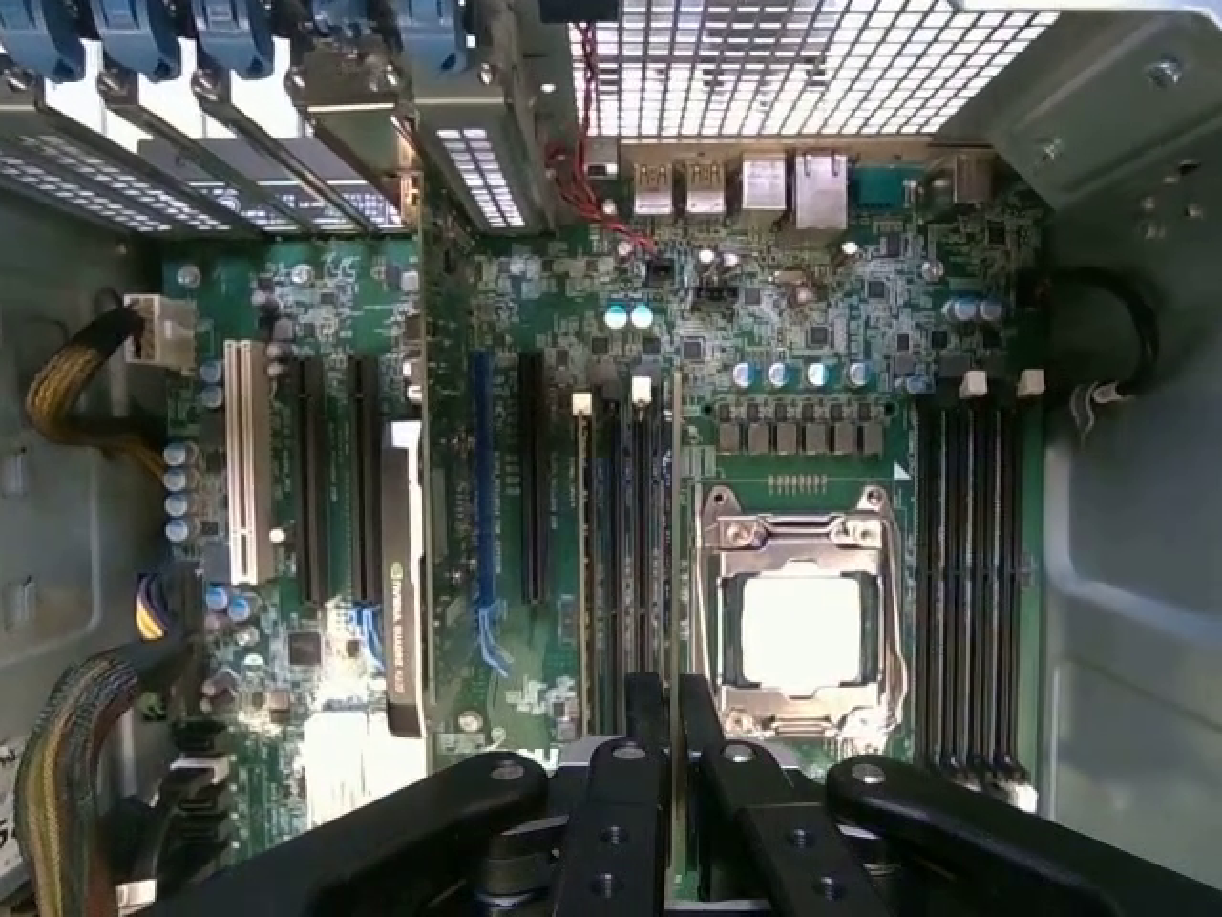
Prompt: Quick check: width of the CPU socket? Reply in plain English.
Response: Edge to edge, the CPU socket spans 7.5 centimeters.

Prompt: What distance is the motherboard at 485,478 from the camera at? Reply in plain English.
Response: Measured from the camera, the motherboard at 485,478 is 27.3 centimeters away.

